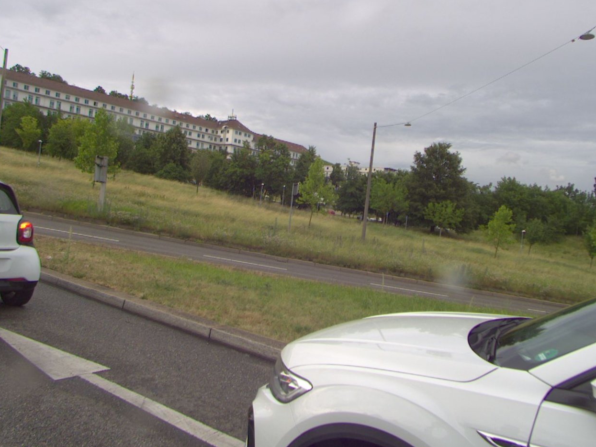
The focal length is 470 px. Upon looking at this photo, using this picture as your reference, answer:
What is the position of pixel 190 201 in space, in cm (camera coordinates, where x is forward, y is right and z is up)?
(5204, -1178, 234)

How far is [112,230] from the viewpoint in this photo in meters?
20.1

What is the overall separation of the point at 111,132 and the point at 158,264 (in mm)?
36768

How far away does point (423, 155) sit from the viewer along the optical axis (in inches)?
3095

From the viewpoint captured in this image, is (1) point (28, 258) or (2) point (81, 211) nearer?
(1) point (28, 258)

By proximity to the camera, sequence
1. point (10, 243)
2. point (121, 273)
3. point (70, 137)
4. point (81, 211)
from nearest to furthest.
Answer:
point (10, 243) < point (121, 273) < point (81, 211) < point (70, 137)

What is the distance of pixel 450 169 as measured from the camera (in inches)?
2960

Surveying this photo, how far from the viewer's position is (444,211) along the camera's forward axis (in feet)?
221

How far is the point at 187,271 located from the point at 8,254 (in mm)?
5416

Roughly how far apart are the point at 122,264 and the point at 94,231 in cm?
947

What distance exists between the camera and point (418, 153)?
7728 cm

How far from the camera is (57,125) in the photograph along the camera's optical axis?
7464 cm

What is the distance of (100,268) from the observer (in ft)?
28.6

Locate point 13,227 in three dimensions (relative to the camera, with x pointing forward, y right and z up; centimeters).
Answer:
(538, -324, -4)

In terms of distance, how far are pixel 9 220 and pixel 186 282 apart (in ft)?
12.3

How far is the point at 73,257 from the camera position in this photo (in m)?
9.92

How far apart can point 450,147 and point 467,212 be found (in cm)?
1093

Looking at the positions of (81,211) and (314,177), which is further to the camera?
(314,177)

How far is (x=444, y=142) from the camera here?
7697 centimetres

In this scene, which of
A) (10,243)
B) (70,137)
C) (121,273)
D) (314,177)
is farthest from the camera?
(70,137)

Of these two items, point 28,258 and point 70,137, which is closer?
point 28,258

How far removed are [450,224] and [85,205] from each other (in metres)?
65.2

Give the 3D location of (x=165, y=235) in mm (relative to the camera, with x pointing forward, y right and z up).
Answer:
(20549, -5722, -482)
